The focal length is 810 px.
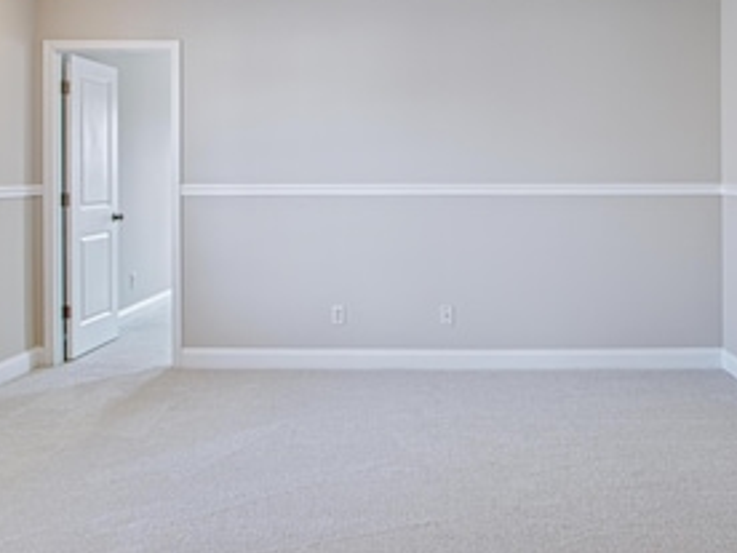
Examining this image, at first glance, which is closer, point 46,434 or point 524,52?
point 46,434

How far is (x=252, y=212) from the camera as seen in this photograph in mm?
5334

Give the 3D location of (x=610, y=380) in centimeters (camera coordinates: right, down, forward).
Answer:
(147, 61, 501)

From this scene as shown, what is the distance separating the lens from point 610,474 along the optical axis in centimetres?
354

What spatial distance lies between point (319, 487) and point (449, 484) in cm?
54

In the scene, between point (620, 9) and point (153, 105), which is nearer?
point (620, 9)

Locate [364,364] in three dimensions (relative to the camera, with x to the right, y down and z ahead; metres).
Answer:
(-0.02, 0.55, 5.39)

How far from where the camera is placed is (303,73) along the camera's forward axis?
5.21 metres

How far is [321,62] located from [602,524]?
3.34m

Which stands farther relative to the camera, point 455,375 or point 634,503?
point 455,375

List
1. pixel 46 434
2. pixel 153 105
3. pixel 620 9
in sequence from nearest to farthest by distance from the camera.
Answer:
pixel 46 434 → pixel 620 9 → pixel 153 105

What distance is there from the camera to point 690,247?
5215 millimetres

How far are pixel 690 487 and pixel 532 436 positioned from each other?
835 mm

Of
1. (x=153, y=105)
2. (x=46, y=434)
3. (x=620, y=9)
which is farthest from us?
(x=153, y=105)

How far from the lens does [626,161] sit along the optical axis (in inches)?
204

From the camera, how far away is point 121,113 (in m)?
7.05

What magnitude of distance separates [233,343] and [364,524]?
8.34 feet

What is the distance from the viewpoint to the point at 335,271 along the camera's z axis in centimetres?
535

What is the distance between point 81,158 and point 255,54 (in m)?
1.44

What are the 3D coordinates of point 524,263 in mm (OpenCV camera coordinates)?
(1021, -102, 5291)

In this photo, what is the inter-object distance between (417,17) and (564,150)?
4.24 feet

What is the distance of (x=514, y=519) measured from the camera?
3107 mm

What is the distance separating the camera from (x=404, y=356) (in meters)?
5.39
